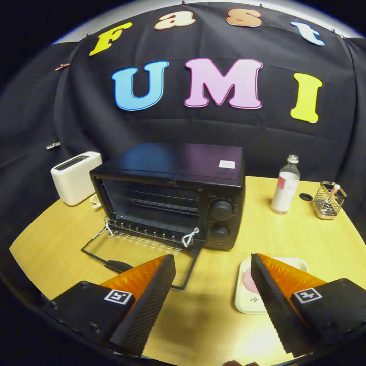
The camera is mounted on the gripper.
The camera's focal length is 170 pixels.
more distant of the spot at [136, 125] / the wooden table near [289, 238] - The spot at [136, 125].
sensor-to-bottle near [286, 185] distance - 402 mm.
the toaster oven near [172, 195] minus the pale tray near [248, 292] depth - 230 mm.
